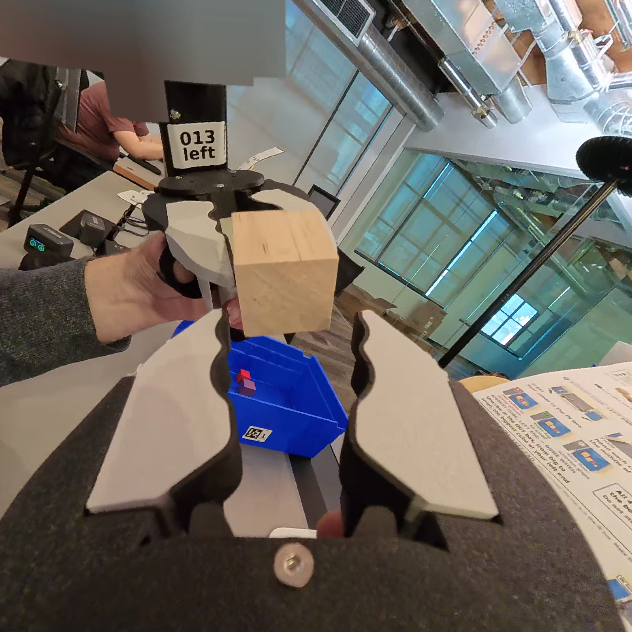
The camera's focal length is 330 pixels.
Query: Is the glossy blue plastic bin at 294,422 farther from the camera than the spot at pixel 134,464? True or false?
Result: true
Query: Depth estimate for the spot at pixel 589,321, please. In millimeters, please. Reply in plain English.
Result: The spot at pixel 589,321 sits 4570 mm from the camera.
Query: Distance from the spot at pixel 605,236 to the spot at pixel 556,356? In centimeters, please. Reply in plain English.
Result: The real-world distance between the spot at pixel 556,356 and the spot at pixel 605,236 is approximately 184.5 cm.
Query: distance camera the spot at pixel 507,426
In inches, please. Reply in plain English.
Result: The camera is separated from the spot at pixel 507,426 by 15.3 in.
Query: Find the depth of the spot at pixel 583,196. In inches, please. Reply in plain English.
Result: The spot at pixel 583,196 lies at roughly 157.8 in from the camera.
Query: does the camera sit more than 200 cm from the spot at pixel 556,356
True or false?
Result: true
